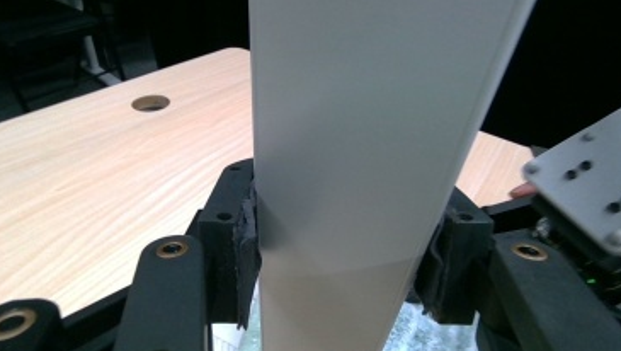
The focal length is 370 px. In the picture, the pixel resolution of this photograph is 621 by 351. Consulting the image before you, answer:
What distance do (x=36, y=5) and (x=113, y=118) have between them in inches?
57.89

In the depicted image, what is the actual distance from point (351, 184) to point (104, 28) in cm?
172.4

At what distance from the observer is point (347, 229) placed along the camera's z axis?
84mm

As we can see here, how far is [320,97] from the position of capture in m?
0.067

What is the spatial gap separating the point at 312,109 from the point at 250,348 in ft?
0.674

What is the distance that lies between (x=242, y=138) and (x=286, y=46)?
38.6 centimetres

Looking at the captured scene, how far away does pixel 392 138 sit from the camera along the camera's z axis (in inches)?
2.72

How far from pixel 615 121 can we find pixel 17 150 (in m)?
0.499

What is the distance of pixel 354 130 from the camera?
70mm

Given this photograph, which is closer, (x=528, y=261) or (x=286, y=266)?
(x=528, y=261)

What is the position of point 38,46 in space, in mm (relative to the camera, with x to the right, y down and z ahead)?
(-949, -448, 1240)

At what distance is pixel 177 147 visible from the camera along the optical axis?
1.364ft

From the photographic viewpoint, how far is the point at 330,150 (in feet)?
0.240

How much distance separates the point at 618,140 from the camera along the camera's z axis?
6.49 inches

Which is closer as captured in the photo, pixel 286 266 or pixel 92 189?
pixel 286 266

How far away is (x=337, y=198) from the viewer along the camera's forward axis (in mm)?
80

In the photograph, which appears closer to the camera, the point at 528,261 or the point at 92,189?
the point at 528,261

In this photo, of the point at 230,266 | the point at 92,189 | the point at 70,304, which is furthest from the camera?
the point at 92,189

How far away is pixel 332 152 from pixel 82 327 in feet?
0.181

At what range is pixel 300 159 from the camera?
76mm

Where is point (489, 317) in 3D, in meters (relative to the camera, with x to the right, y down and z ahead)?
(0.036, 0.028, 0.075)

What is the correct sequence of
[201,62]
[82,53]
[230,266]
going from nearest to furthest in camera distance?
[230,266] → [201,62] → [82,53]

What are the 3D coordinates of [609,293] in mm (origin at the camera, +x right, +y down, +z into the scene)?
(144, 57, 183)
